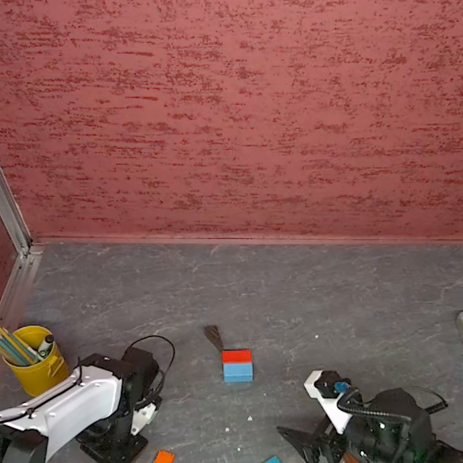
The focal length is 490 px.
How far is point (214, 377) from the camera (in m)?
0.993
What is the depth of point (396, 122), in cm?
99.8
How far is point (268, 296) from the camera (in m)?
1.133
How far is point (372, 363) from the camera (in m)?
1.021
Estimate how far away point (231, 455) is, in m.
0.893
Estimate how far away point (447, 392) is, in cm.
97.8
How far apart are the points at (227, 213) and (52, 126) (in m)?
0.430
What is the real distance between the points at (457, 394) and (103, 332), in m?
0.746
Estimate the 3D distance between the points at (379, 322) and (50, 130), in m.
0.819
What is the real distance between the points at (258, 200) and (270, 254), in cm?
14.2
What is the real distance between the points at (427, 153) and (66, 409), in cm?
90.6
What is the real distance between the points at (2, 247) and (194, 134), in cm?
56.2
